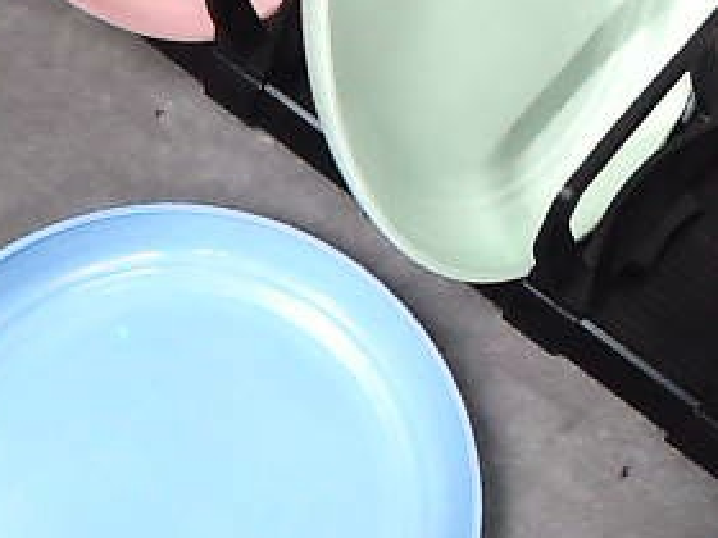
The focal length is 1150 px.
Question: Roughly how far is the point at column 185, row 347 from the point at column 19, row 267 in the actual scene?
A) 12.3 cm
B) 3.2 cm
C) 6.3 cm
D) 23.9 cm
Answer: C) 6.3 cm

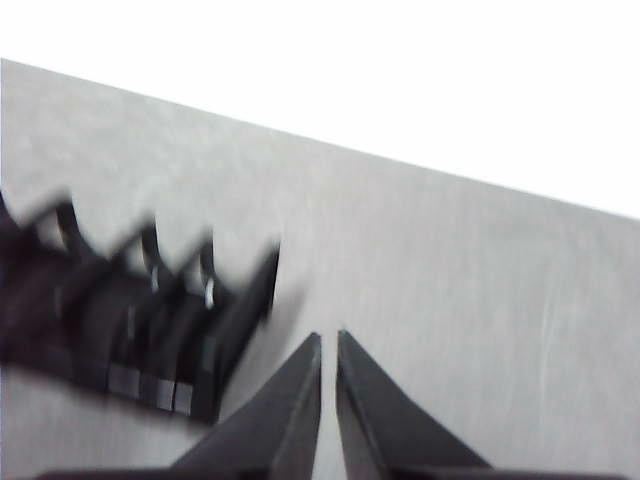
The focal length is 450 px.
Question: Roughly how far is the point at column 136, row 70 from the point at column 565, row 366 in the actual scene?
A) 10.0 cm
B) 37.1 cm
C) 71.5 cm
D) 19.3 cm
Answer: C) 71.5 cm

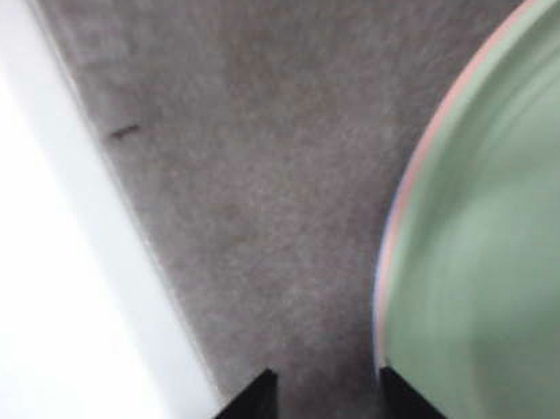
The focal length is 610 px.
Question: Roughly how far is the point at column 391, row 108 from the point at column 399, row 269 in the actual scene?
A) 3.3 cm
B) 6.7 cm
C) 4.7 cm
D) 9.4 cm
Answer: C) 4.7 cm

